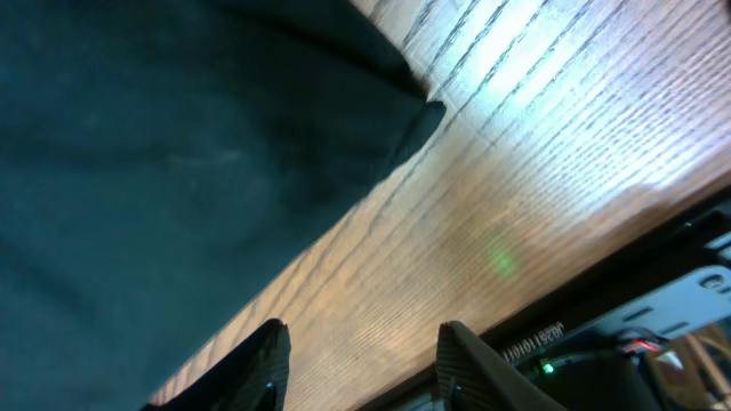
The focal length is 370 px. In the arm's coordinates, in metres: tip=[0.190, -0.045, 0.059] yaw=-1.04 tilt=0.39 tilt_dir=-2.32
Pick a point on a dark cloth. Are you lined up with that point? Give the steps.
Dark cloth: at (209, 119)
Spot straight below the gripper: (343, 176)
Offset right in the image ~ -0.042 m
Offset up in the image ~ 0.027 m
Image right, in the arm's axes = (cos(yaw), sin(yaw)) = (cos(-1.04), sin(-1.04)) = (0.506, -0.862)
Image up, in the arm's axes = (-sin(yaw), cos(yaw)) = (0.862, 0.506)
Move = offset right * image right + offset up * image up = -0.042 * (0.506, -0.862) + 0.027 * (0.862, 0.506) = (0.002, 0.050) m
New position = tip + move = (0.190, -0.045) + (0.002, 0.050) = (0.192, 0.005) m
Distance to move = sqrt(0.002**2 + 0.050**2) = 0.050 m
Lined up (within 0.02 m)? 0.050 >= 0.02, so no
